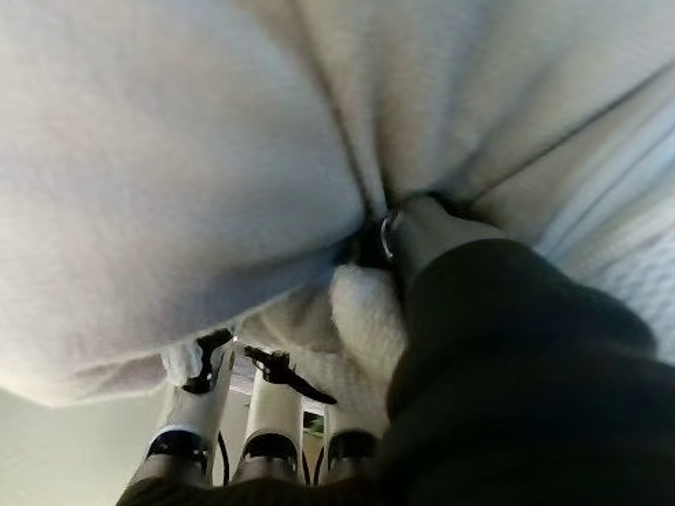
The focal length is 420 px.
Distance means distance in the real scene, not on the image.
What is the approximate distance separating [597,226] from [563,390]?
0.040 meters

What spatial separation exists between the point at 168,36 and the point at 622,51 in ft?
0.228

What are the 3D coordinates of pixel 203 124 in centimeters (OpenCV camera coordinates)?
(-2.2, -2.1, 6.7)

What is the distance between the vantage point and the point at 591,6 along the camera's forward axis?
0.219 feet

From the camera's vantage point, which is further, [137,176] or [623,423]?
[137,176]

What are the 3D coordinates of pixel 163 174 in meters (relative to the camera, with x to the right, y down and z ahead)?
(-0.030, -0.013, 0.070)

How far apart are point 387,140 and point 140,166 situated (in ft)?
0.144

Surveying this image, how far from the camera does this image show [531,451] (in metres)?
0.047

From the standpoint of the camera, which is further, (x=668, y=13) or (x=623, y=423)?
(x=668, y=13)

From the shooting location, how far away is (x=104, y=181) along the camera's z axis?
0.068 metres

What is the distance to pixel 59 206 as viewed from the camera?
69 millimetres

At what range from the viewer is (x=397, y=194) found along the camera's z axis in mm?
86

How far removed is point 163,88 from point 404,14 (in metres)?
0.039

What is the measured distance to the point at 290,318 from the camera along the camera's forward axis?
96 millimetres

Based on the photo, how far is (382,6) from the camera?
2.56 inches

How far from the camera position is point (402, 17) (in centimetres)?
6.6

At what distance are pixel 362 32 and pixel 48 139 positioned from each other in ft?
0.172

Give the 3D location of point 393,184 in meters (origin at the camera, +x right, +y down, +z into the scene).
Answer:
(0.011, -0.014, 0.085)

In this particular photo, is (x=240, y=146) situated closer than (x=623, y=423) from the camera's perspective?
No

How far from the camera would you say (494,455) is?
0.048 metres

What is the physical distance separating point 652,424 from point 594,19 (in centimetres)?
5.8
